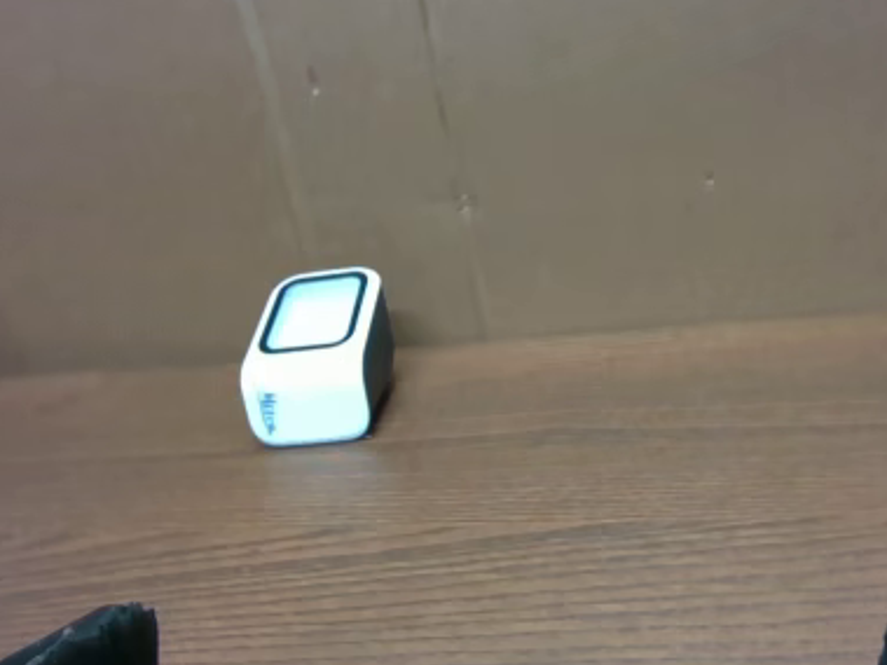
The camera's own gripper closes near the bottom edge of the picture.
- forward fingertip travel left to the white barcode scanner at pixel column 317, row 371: 38.9cm
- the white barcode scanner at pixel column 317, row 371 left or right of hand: Left
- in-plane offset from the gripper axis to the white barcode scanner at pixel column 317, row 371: Left: 13.9cm; down: 14.1cm
